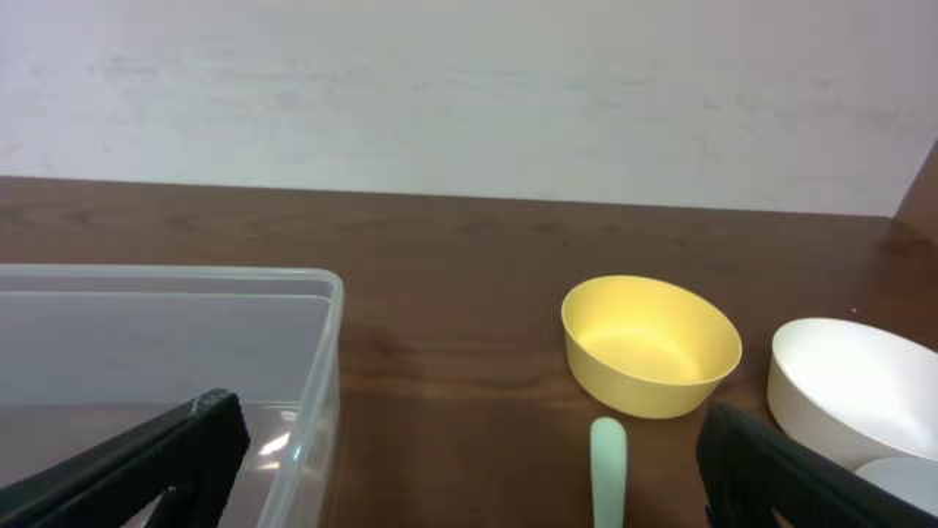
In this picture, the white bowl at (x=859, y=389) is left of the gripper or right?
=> right
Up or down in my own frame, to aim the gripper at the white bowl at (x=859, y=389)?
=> down
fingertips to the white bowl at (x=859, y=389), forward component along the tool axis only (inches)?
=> 7.7 inches
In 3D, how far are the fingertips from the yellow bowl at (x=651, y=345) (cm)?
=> 32.3 centimeters
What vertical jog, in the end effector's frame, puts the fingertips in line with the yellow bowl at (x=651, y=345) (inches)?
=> 5.8 inches down
